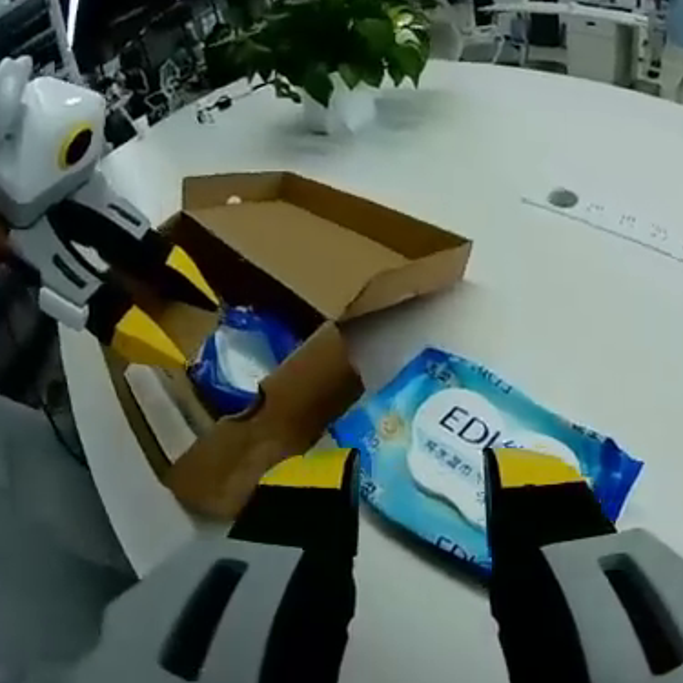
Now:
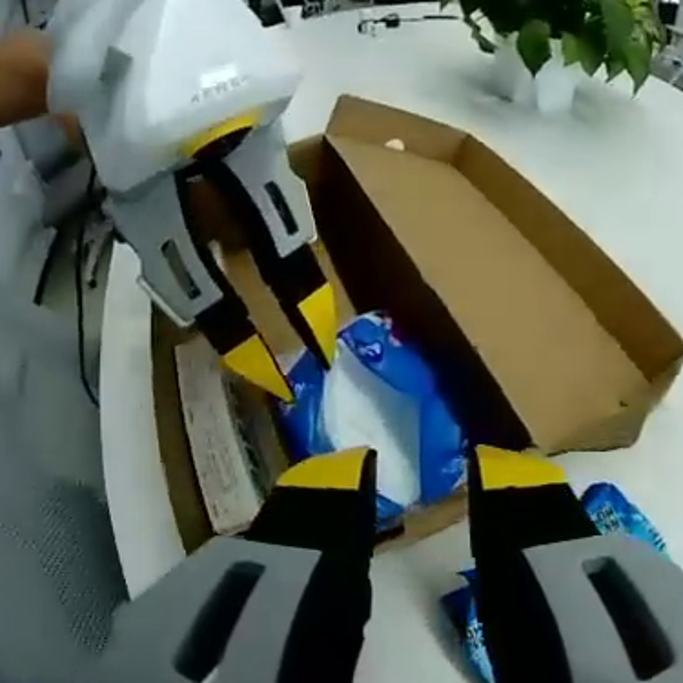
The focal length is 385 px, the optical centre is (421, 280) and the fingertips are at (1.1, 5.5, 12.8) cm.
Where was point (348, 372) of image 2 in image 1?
[232, 342]
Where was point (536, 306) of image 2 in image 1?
[344, 261]
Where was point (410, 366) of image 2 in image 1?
[265, 323]
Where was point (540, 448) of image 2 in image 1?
[333, 320]
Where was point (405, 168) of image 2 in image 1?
[245, 213]
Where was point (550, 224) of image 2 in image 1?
[357, 210]
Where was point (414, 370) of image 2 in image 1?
[267, 323]
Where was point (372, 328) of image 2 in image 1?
[241, 314]
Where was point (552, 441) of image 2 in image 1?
[340, 312]
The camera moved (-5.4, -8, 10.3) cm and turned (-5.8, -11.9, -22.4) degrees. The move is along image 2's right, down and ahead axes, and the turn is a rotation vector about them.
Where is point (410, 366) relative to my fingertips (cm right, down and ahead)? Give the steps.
Match in image 1: (265, 323)
Lens distortion: small
Without the rotation = (265, 323) rotated by (5.8, 11.9, 22.4) degrees = (353, 239)
Parallax in y = 239 − 366 = -127 px
Pixels from centre = 239 − 280 = -41 px
Depth = (focal length × move down − pixels from centre × move ahead) / parallax = (385 × (-8) − (-41) × 10.3) / (-127) = (-3080 − (-422.3)) / (-127) = -2657.7 / (-127) = 20.9 cm
Right of the camera = (x − centre x) × depth / focal length = (410 − 421) × 20.9 / 385 = -0.6 cm
Down from the camera = (y − centre y) × depth / focal length = (366 − 280) × 20.9 / 385 = 4.7 cm
Offset = (right, down, depth) − fingertips = (-0.6, 4.7, 20.9) − (1.1, 5.5, 12.8) = (-1.7, -0.8, 8.1) cm
Is that point where the fingertips would close? no
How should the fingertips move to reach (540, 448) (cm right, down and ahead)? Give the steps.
Match in image 1: (333, 320)
Lens distortion: too large to triangulate
Estimated depth ≈ 13.9 cm
Right of the camera ≈ 4.8 cm
Down from the camera ≈ 6.8 cm
Offset = (right, down, depth) − fingertips = (4.8, 6.8, 13.9) − (1.1, 5.5, 12.8) = (3.7, 1.3, 1.1) cm
Is that point where the fingertips would close? maybe
